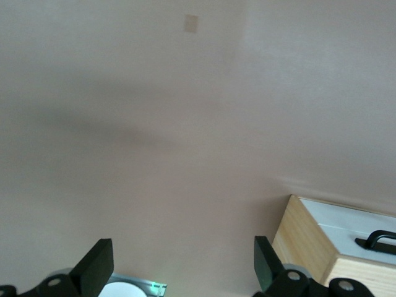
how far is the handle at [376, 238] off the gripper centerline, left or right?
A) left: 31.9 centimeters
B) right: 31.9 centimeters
B
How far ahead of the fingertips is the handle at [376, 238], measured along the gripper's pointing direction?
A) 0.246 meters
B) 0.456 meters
A
